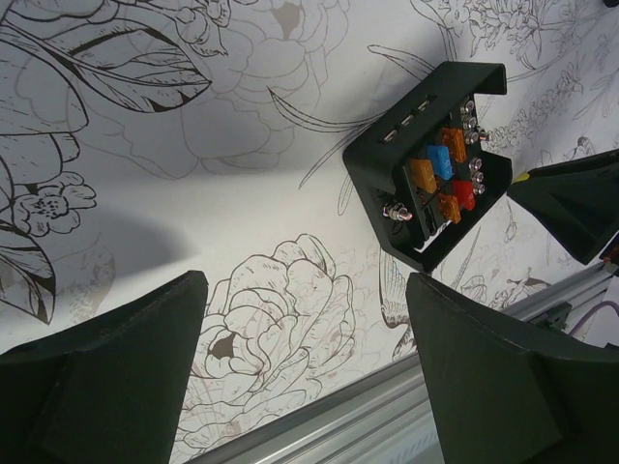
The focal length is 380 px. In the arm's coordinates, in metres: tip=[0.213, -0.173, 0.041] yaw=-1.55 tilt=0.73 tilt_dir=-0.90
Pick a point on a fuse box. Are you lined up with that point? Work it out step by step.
Fuse box: at (430, 174)
Going straight down, the gripper lands at: (248, 242)
Gap right in the picture ≈ 0.083 m
Gap up in the picture ≈ 0.026 m
Picture right, in the arm's axes = (cos(yaw), sin(yaw)) = (cos(-1.55), sin(-1.55)) = (0.021, -1.000)
Picture up, in the arm's axes = (-sin(yaw), cos(yaw)) = (1.000, 0.021)
Move = gap right × picture right + gap up × picture up = 0.083 × (0.021, -1.000) + 0.026 × (1.000, 0.021) = (0.028, -0.082) m
New position = tip + move = (0.213, -0.173) + (0.028, -0.082) = (0.241, -0.255) m
Distance to move = √(0.028² + (-0.082)²) = 0.087 m
Lined up (within 0.02 m)? 0.087 ≥ 0.02, so no
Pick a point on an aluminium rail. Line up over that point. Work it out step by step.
Aluminium rail: at (406, 416)
Going straight down, the gripper lands at: (248, 242)
Gap right in the picture ≈ 0.151 m
Gap up in the picture ≈ -0.236 m
Picture right, in the arm's axes = (cos(yaw), sin(yaw)) = (cos(-1.55), sin(-1.55)) = (0.021, -1.000)
Picture up, in the arm's axes = (-sin(yaw), cos(yaw)) = (1.000, 0.021)
Move = gap right × picture right + gap up × picture up = 0.151 × (0.021, -1.000) + (-0.236) × (1.000, 0.021) = (-0.233, -0.156) m
New position = tip + move = (0.213, -0.173) + (-0.233, -0.156) = (-0.020, -0.329) m
Distance to move = √((-0.233)² + (-0.156)²) = 0.280 m
Lined up to begin with (within 0.02 m)? 0.280 ≥ 0.02, so no
